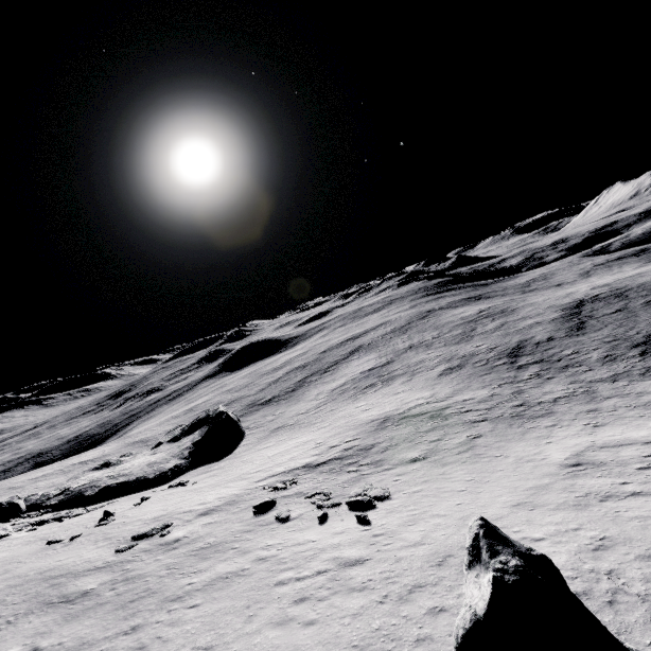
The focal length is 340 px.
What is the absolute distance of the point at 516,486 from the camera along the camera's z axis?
581 inches

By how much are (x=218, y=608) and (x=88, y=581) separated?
7.98 m

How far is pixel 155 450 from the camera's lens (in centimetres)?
5002

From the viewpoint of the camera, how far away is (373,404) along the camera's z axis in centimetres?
3828

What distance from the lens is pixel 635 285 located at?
155 ft

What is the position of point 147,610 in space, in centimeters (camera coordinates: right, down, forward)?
(-594, 956, 1147)

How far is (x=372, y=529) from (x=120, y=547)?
13.0m

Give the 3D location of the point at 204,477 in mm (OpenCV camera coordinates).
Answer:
(-11222, 14161, 31581)

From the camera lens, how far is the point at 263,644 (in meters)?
8.80

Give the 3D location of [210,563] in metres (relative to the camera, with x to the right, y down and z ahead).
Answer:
(-4.59, 9.54, 13.65)

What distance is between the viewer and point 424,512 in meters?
14.1

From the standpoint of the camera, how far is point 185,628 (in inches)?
399

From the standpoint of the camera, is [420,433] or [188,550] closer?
[188,550]

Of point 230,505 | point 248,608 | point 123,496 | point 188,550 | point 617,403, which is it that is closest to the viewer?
point 248,608

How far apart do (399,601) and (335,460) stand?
15.5 m

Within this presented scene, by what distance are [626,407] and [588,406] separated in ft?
6.24

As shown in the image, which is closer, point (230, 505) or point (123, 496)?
point (230, 505)

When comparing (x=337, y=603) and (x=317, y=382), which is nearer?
(x=337, y=603)

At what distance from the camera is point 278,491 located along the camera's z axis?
2103 centimetres

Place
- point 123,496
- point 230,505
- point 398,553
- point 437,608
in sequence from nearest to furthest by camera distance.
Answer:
point 437,608, point 398,553, point 230,505, point 123,496

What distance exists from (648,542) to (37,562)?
2617 cm

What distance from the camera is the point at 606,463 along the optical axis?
15193mm

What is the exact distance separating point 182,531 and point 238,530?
368 centimetres
